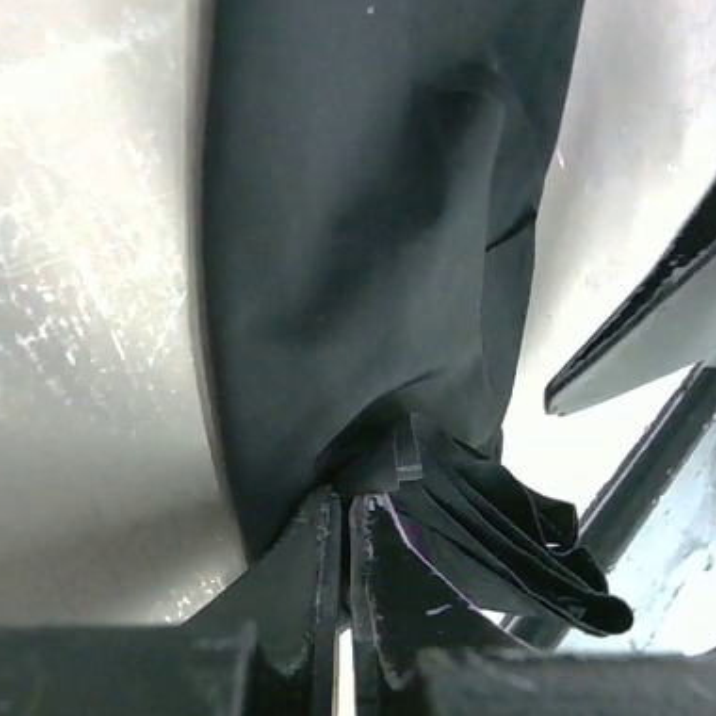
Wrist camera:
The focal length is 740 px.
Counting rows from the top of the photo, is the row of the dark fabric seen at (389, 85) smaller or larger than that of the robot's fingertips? Smaller.
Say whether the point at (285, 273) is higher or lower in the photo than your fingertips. Higher.
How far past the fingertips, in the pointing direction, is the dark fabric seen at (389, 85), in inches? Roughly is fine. Roughly 2 in.
